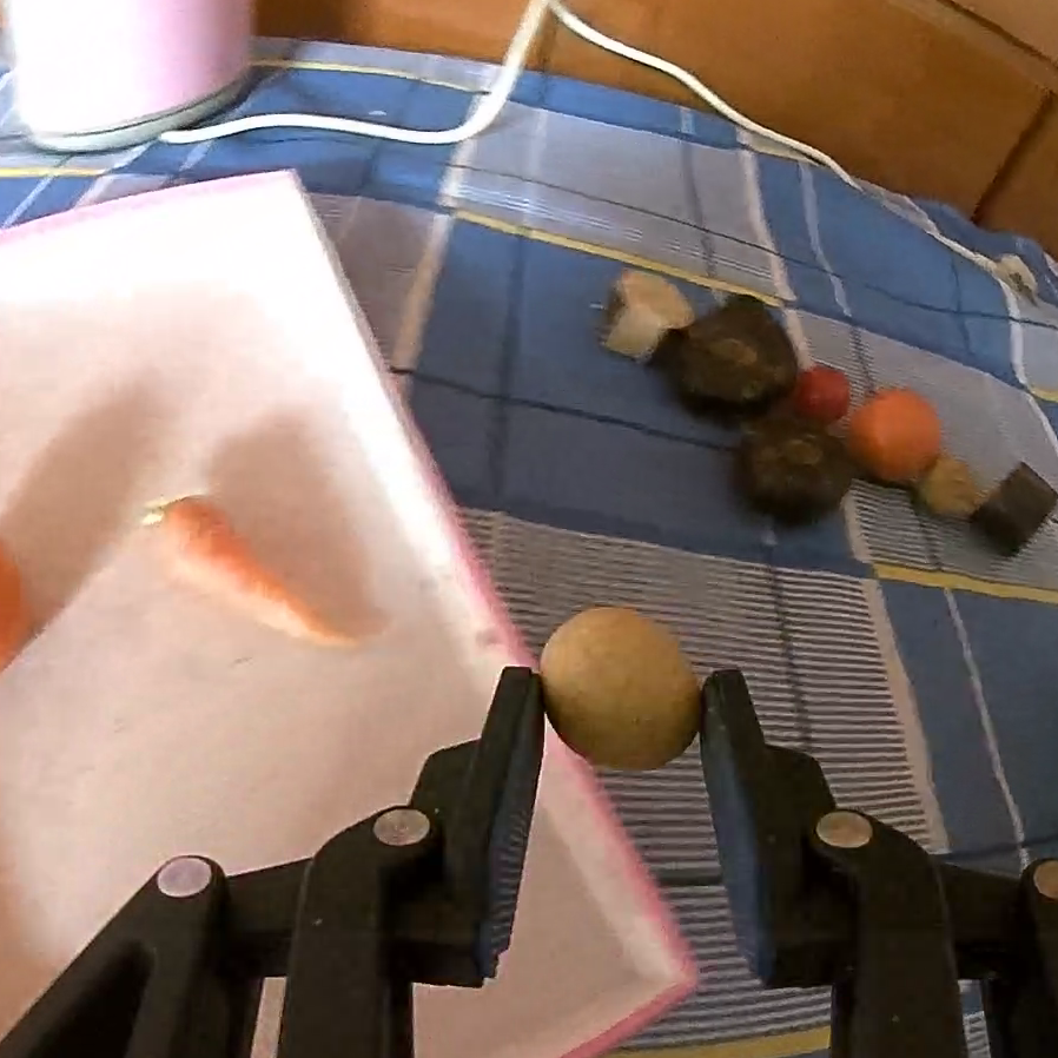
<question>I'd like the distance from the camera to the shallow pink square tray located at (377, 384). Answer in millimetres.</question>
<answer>The shallow pink square tray located at (377, 384) sits about 189 millimetres away.</answer>
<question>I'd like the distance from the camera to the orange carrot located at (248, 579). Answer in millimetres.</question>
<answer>The orange carrot located at (248, 579) sits about 157 millimetres away.</answer>
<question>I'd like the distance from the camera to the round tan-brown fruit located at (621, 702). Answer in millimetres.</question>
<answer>The round tan-brown fruit located at (621, 702) sits about 111 millimetres away.</answer>
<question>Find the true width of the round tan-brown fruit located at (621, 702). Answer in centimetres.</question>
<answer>Best guess: 2.6 centimetres.</answer>
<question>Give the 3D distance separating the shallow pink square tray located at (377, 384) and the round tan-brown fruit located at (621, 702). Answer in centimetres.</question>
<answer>About 12.0 centimetres.</answer>
